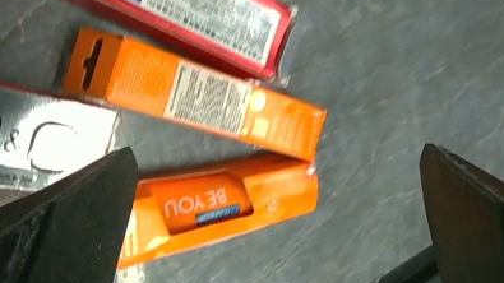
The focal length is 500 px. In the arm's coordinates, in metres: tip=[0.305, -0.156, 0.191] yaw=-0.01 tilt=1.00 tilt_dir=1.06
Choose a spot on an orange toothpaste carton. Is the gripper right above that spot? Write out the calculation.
Orange toothpaste carton: at (118, 70)
Where the gripper would land: (117, 120)
Offset right in the picture ≈ 0.003 m
Offset up in the picture ≈ 0.027 m
Picture right, in the arm's axes = (cos(yaw), sin(yaw)) = (cos(-0.01), sin(-0.01)) = (1.000, -0.010)
Picture up, in the arm's axes = (-sin(yaw), cos(yaw)) = (0.010, 1.000)
Move = offset right × picture right + offset up × picture up = 0.003 × (1.000, -0.010) + 0.027 × (0.010, 1.000) = (0.003, 0.027) m
Target = tip + move = (0.305, -0.156) + (0.003, 0.027) = (0.308, -0.129) m
Length of the move = √(0.003² + 0.027²) = 0.027 m
Lined up (within 0.02 m)? 0.027 ≥ 0.02, so no
